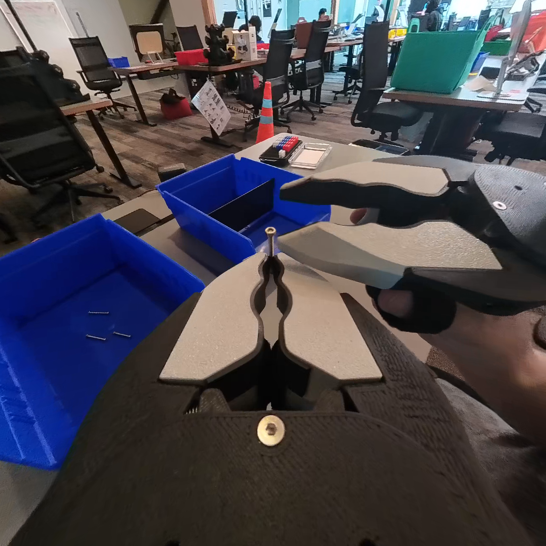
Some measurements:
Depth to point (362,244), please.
97 millimetres
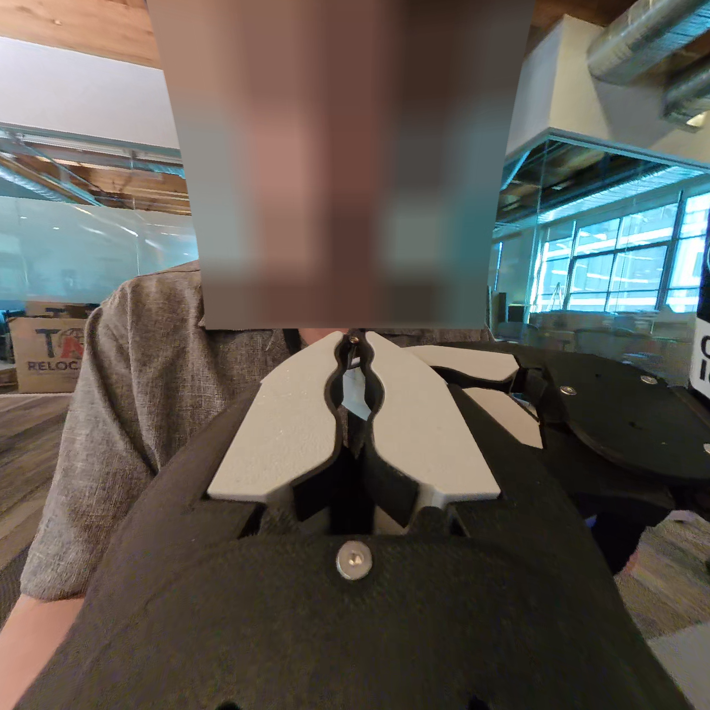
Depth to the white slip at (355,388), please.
137 millimetres
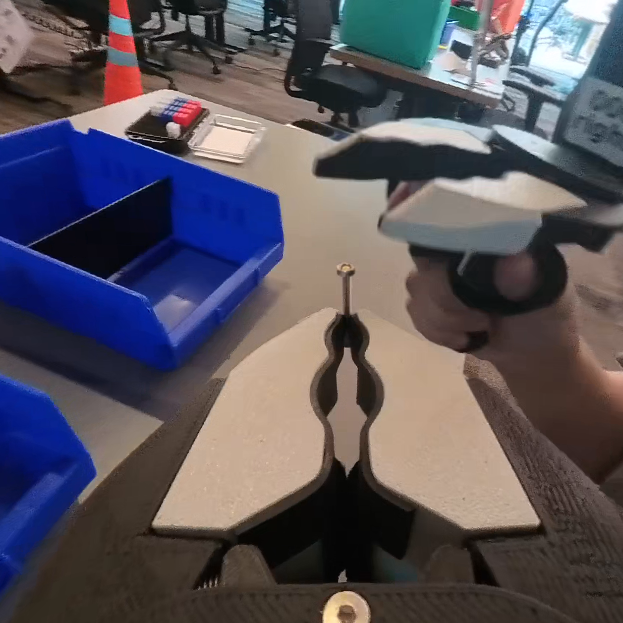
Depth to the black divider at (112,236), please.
452 millimetres
